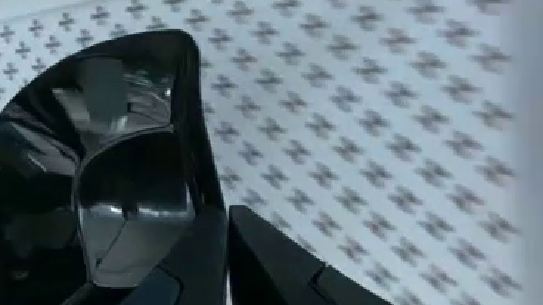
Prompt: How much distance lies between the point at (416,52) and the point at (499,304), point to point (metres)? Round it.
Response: I'd say 0.08m.

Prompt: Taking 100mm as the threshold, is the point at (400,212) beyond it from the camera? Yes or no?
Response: yes

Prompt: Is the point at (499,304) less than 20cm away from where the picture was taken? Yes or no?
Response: yes

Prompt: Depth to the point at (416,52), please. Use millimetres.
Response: It's about 150mm away.

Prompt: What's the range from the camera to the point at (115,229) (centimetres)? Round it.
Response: Approximately 13cm.

